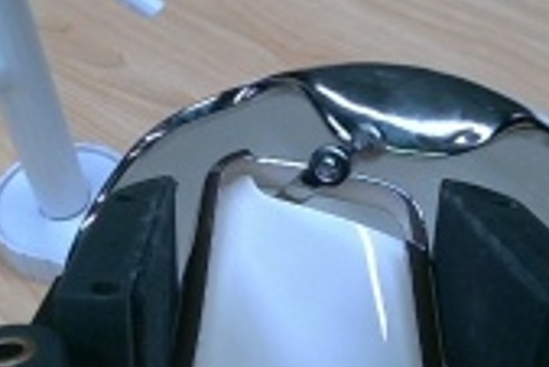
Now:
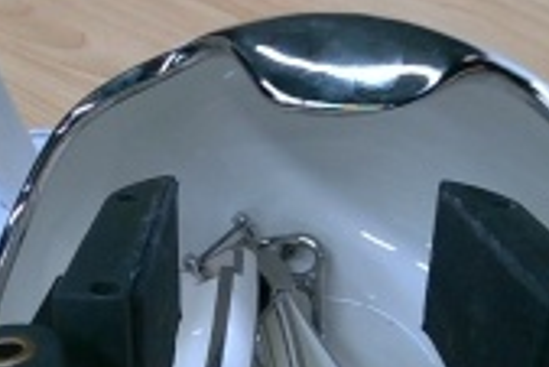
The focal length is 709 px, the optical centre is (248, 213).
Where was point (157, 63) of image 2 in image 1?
[229, 96]
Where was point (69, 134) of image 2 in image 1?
[141, 156]
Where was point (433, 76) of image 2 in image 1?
[487, 130]
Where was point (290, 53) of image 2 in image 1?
[358, 100]
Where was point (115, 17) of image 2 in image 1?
[152, 41]
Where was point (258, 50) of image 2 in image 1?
[328, 94]
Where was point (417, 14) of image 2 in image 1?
[441, 60]
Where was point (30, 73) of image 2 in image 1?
[68, 88]
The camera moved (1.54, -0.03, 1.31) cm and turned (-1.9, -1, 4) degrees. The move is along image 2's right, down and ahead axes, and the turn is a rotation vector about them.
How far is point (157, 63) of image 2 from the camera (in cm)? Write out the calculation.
In image 1: (229, 96)
Lens distortion: small
With the camera's turn undone = (229, 96) rotated by (1.9, 1, -4) degrees = (232, 73)
Disparity in x = 232 - 157 = 75 px
Pixels from centre = 232 - 248 = -16 px
Depth = (focal length * move right - pixels from centre * move ahead) / disparity = (709 * 1.54 - (-16) * 1.31) / 75 = (1091.86 - (-20.96)) / 75 = 1112.82 / 75 = 14.8 cm
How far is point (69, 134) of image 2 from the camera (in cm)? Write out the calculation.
In image 1: (141, 156)
Lens distortion: small
With the camera's turn undone = (141, 156) rotated by (1.9, 1, -4) degrees = (149, 140)
Disparity in x = 149 - 69 = 80 px
Pixels from centre = 149 - 248 = -99 px
Depth = (focal length * move right - pixels from centre * move ahead) / disparity = (709 * 1.54 - (-99) * 1.31) / 80 = (1091.86 - (-129.69)) / 80 = 1221.55 / 80 = 15.3 cm
